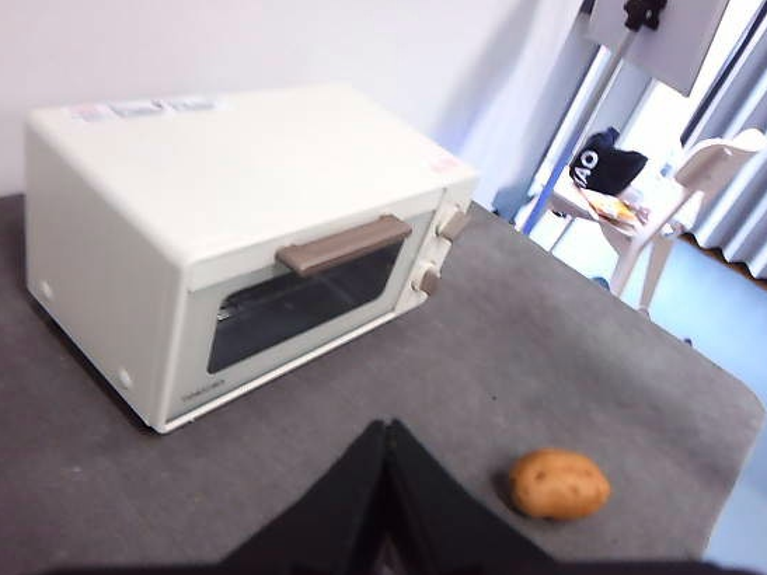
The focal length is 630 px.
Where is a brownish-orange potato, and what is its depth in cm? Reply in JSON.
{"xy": [557, 481], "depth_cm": 56.7}
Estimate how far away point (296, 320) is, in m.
0.57
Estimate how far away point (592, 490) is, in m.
0.57
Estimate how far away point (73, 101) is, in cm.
69.8
